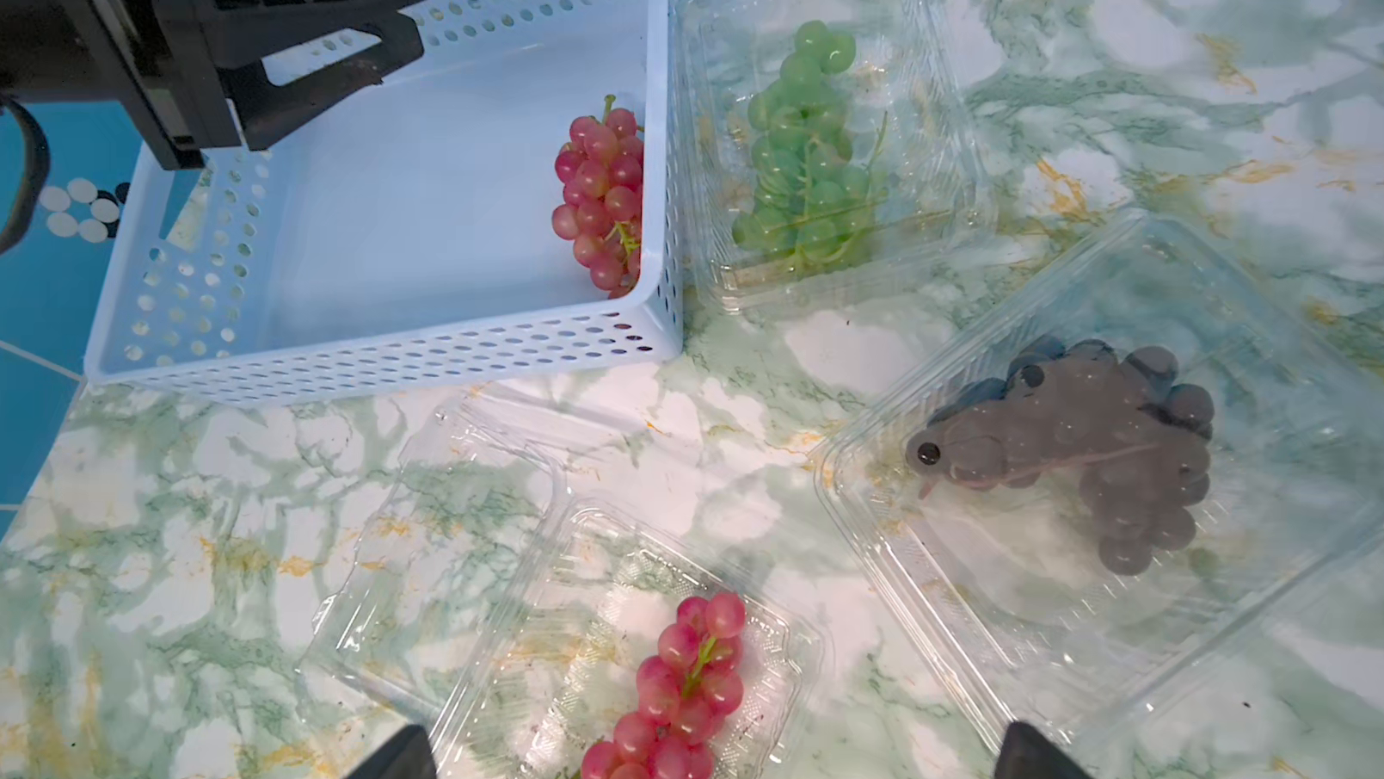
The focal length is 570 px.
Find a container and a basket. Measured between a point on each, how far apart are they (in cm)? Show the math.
Container: pixel (980, 522), depth ≈ 26.9 cm
Basket: pixel (354, 261), depth ≈ 39.9 cm
Difference in the image plane ≈ 39.9 cm
Depth difference = 39.9 − 26.9 = 13.0 cm
Total distance = √(difference in the image plane² + depth difference²) = √(39.9² + 13.0²) = 42.0 cm
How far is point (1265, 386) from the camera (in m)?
0.257
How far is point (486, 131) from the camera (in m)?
0.401
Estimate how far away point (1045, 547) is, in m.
0.260
